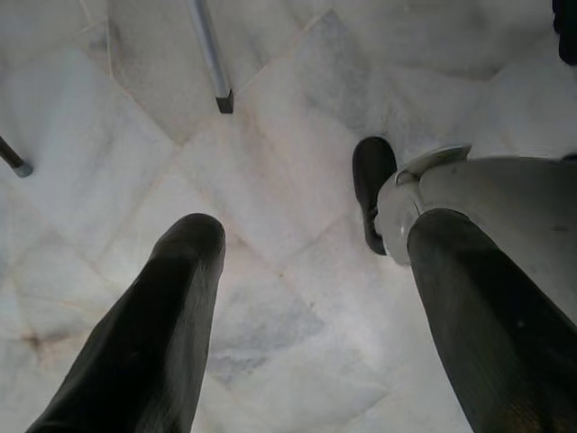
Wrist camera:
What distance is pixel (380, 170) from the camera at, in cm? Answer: Approx. 54.7 centimeters.
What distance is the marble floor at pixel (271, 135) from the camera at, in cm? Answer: Approx. 58.3 centimeters.
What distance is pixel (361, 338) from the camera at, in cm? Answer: Approx. 63.5 centimeters.
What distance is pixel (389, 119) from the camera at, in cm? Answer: Approx. 56.2 centimeters.
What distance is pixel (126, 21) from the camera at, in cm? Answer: Approx. 56.4 centimeters.
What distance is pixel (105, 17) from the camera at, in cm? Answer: Approx. 56.6 centimeters.
